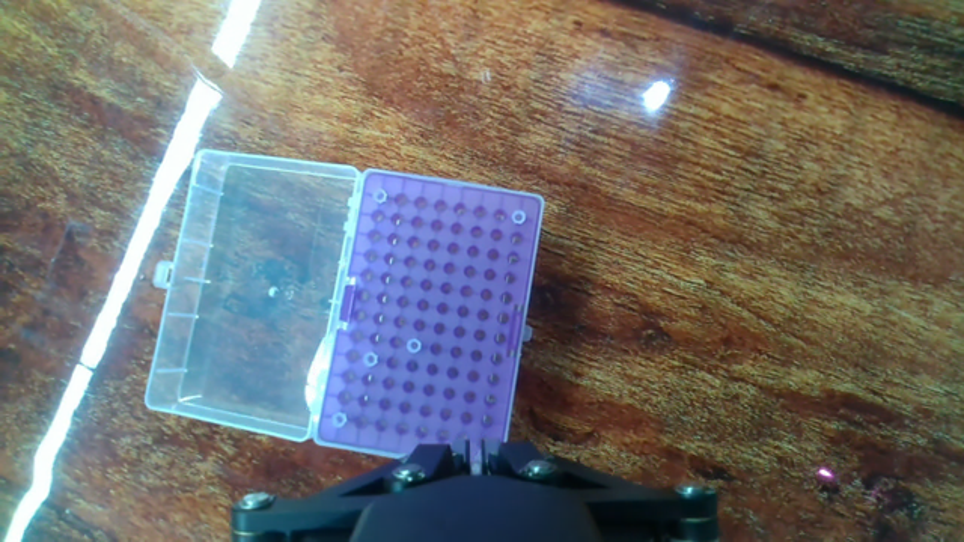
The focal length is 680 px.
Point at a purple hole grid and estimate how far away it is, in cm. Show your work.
Location: (446, 238)
Edges: (351, 307), (522, 334)
Span in the image = √((522 − 351)² + (334 − 307)²) = 173 px
True span ≈ 7.6 cm
Distance from the camera = focal length × true span ÷ span in the image = 680 × 7.6 ÷ 173 = 29.9 cm
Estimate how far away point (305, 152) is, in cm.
35.3
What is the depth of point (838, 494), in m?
0.327
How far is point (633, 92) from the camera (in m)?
0.349
